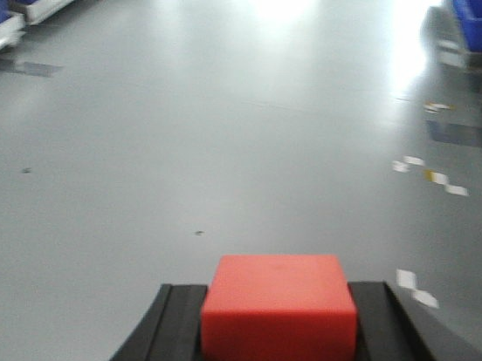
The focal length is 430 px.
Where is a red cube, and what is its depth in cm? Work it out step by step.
Location: (280, 313)
Opposite edges: (202, 337), (355, 337)
Apparent size = 355 - 202 = 153 px
True size: about 3.6 cm
Depth = focal length * true size / apparent size = 430 * 3.6 / 153 = 10.1 cm
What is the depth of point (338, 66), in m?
2.558
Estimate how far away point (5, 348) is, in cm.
114.2
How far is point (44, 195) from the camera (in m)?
1.578
